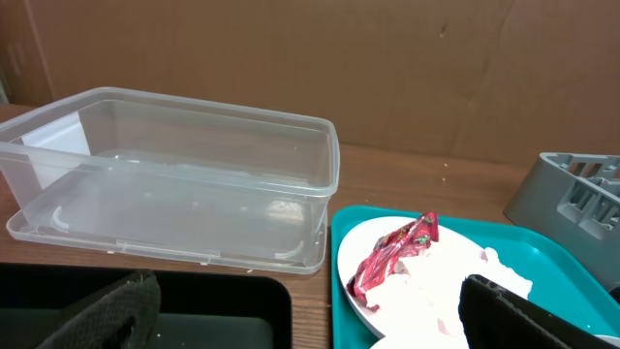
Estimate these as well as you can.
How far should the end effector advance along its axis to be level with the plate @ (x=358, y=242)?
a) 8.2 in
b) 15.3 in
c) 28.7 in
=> a
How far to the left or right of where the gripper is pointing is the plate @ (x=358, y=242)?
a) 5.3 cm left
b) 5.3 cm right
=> b
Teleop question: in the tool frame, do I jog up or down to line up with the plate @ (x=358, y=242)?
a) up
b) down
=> b
